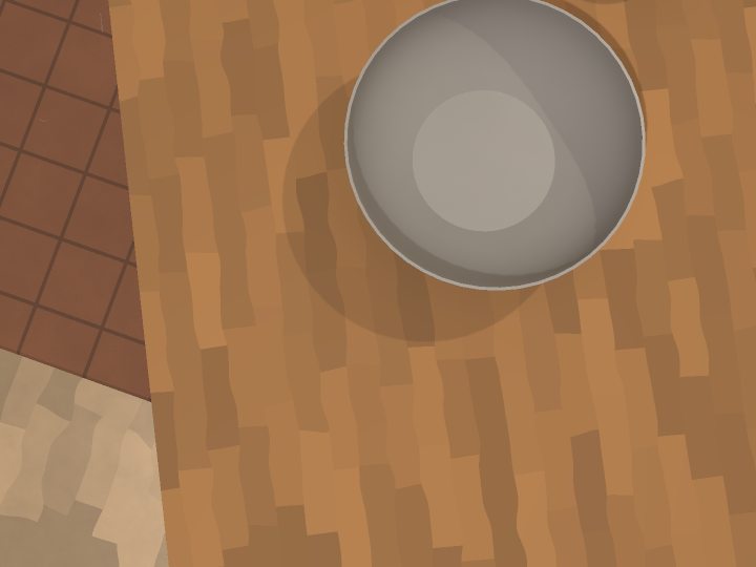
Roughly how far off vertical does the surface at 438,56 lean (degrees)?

41

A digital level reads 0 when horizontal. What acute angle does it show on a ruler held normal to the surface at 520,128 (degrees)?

90

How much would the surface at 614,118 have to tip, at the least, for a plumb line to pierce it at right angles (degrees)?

62

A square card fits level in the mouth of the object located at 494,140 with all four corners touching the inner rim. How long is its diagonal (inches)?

6.1

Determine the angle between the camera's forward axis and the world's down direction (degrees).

4

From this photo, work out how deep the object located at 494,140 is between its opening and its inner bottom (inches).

2.2

